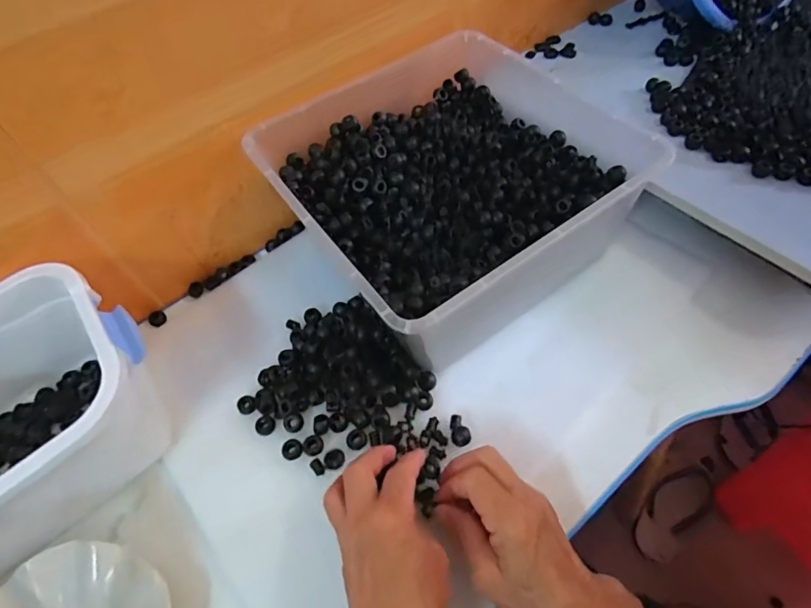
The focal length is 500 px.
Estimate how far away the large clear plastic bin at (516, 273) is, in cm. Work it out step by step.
Endpoints: (410, 354), (671, 146)
Physical size ≈ 34.5 cm
Apparent size = √((671 − 410)² + (354 − 146)²) = 334 px
Distance from the camera = focal length × physical size ÷ apparent size = 500 × 34.5 ÷ 334 = 51.6 cm
